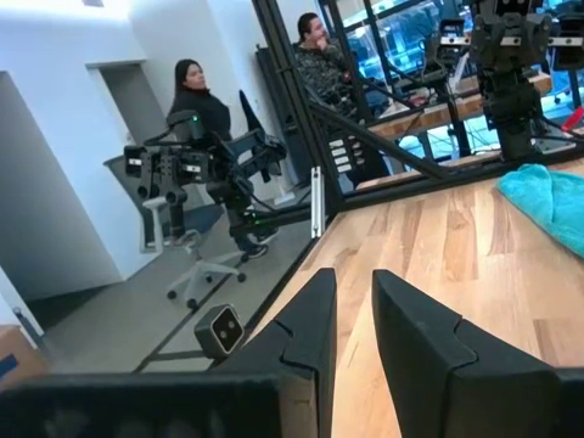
(1) From where the camera stands, is the surface at (13, 124) or the surface at (159, 54) closer?
(A) the surface at (13, 124) (B) the surface at (159, 54)
Solution: (A)
(2) Find the distance between the surface at (421, 121) and the camera.
(A) 4.22 metres (B) 1.66 metres (C) 2.64 metres (D) 1.04 metres
Solution: (B)
(3) The surface at (122, 292) and the surface at (441, 124): which one is nearer to the camera?
(A) the surface at (122, 292) (B) the surface at (441, 124)
Solution: (B)
(4) How far is it from the surface at (421, 121) over to the surface at (122, 292)?
(A) 1.64 metres (B) 3.23 metres
Solution: (B)
(5) Tell me how far it is between the surface at (13, 124) and the surface at (441, 124).
(A) 3.73 metres (B) 1.98 metres
Solution: (A)
(6) What is the distance between the camera and the surface at (173, 304)?
(A) 3.08 metres (B) 1.56 metres (C) 6.07 metres
Solution: (A)
(7) Can you estimate how far the surface at (159, 54) is from the surface at (173, 304)?
(A) 2.09 metres (B) 1.36 metres (C) 0.88 metres (D) 3.21 metres
Solution: (D)
(8) The surface at (74, 172) is how far from the camera?
(A) 0.86 metres (B) 3.85 metres (C) 1.82 metres (D) 0.41 metres
Solution: (B)
